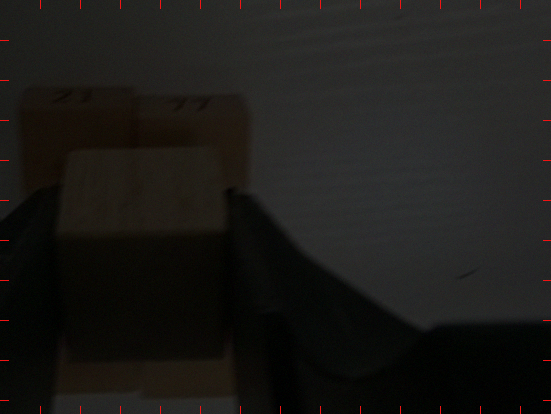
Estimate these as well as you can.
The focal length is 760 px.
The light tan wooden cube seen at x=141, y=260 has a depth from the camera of 125 mm.
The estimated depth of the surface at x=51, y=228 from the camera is 122 mm.
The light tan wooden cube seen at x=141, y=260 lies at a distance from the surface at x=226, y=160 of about 44 mm.
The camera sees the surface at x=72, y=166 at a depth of 138 mm.
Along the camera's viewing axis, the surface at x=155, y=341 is 136 mm out.
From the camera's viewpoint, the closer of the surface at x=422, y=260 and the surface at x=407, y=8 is the surface at x=407, y=8.
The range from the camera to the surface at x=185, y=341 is 136 mm.
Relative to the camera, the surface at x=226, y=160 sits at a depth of 163 mm.
